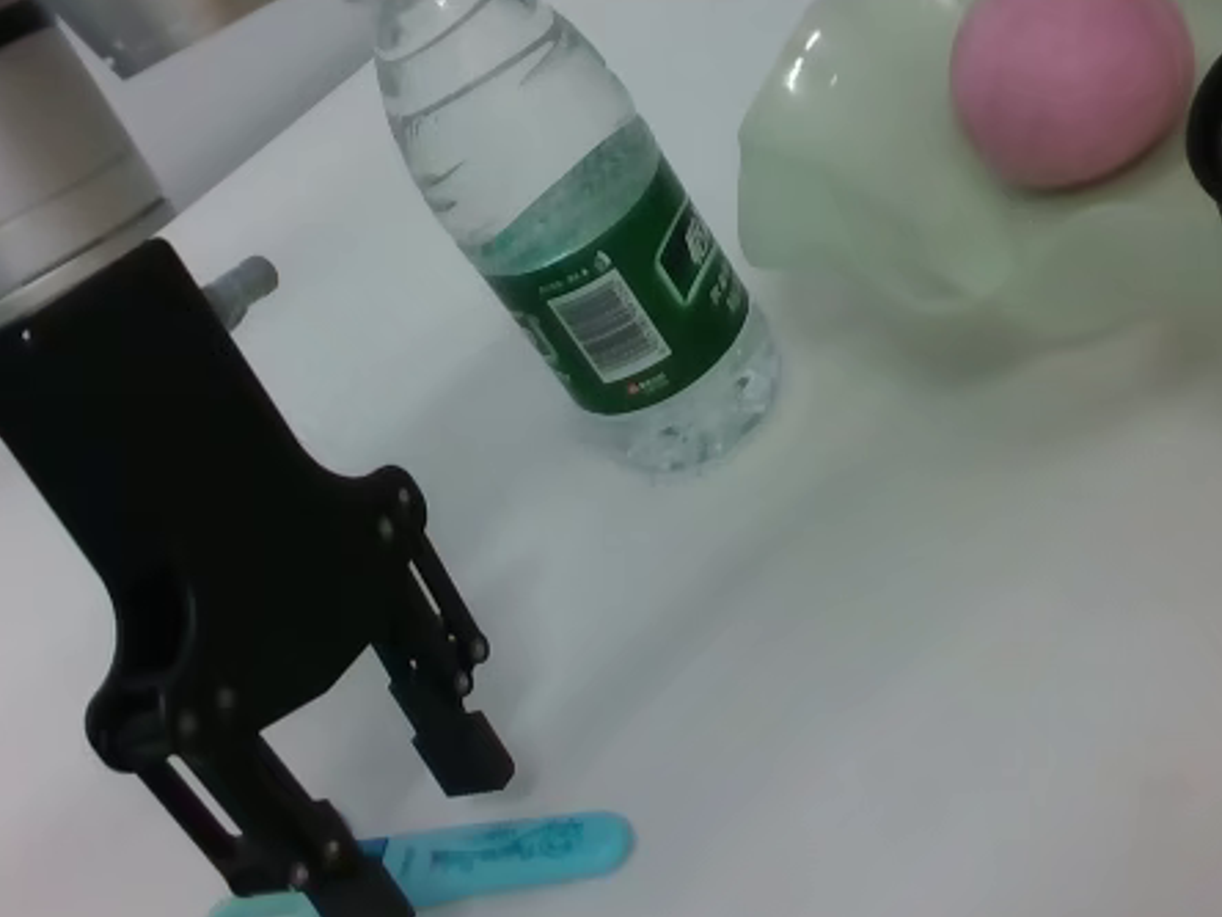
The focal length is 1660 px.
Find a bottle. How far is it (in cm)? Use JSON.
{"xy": [582, 227], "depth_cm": 42.4}
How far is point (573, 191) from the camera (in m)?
0.420
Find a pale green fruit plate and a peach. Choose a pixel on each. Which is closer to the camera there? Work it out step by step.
Pale green fruit plate: at (884, 205), depth ≈ 49.0 cm
Peach: at (1074, 72), depth ≈ 44.2 cm
Depths: 44.2 < 49.0
Closer: peach
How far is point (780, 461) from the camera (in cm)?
45.7
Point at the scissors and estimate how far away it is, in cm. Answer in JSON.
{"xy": [494, 849], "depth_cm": 39.2}
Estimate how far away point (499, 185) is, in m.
0.419
